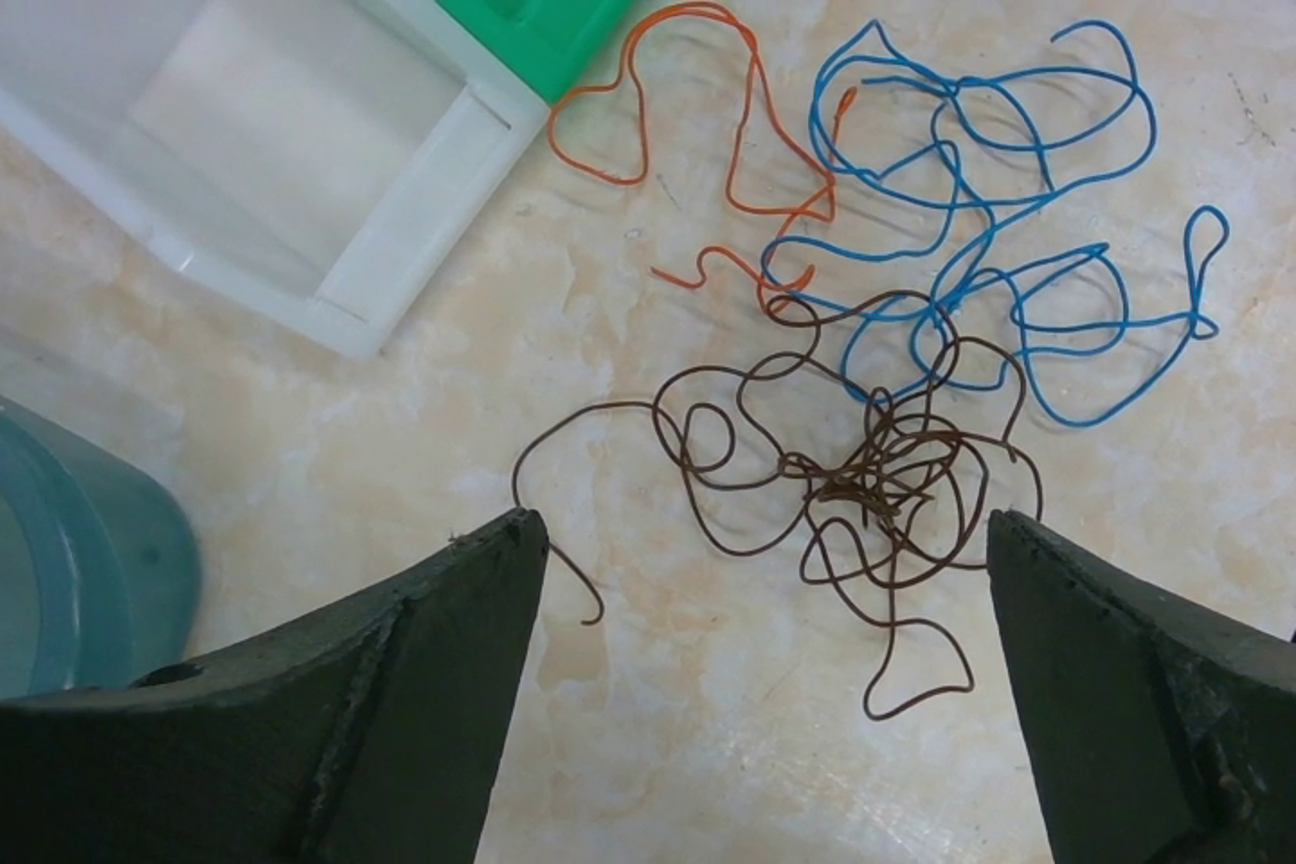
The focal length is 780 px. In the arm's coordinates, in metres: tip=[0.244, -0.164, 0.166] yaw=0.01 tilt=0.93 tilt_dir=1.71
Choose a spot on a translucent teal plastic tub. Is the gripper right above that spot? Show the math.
Translucent teal plastic tub: pixel (90, 539)
Where the gripper would land: (830, 501)
Offset right in the picture ≈ -0.230 m
Offset up in the picture ≈ -0.011 m
Picture right, in the arm's axes = (cos(yaw), sin(yaw)) = (cos(0.01), sin(0.01)) = (1.000, 0.010)
Picture up, in the arm's axes = (-sin(yaw), cos(yaw)) = (-0.010, 1.000)
Move = offset right * picture right + offset up * picture up = -0.230 * (1.000, 0.010) + (-0.011) * (-0.010, 1.000) = (-0.230, -0.013) m
Goal = tip + move = (0.244, -0.164) + (-0.230, -0.013) = (0.014, -0.177) m
Distance to move = sqrt((-0.230)^2 + (-0.013)^2) = 0.230 m
Lined up (within 0.02 m)? 0.230 >= 0.02, so no
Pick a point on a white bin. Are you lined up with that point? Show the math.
White bin: pixel (292, 135)
Where the gripper would land: (830, 501)
Offset right in the picture ≈ -0.226 m
Offset up in the picture ≈ 0.153 m
Picture right, in the arm's axes = (cos(yaw), sin(yaw)) = (cos(0.01), sin(0.01)) = (1.000, 0.010)
Picture up, in the arm's axes = (-sin(yaw), cos(yaw)) = (-0.010, 1.000)
Move = offset right * picture right + offset up * picture up = -0.226 * (1.000, 0.010) + 0.153 * (-0.010, 1.000) = (-0.228, 0.151) m
Goal = tip + move = (0.244, -0.164) + (-0.228, 0.151) = (0.016, -0.013) m
Distance to move = sqrt((-0.228)^2 + 0.151^2) = 0.273 m
Lined up (within 0.02 m)? 0.273 >= 0.02, so no
